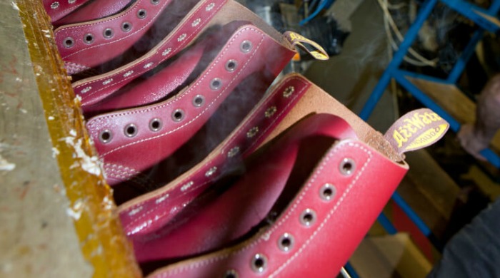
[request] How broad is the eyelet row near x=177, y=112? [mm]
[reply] That'd be about 10 millimetres.
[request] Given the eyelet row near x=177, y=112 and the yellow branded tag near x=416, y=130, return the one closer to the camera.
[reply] The yellow branded tag is in front.
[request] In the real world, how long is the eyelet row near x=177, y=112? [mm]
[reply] around 152 millimetres
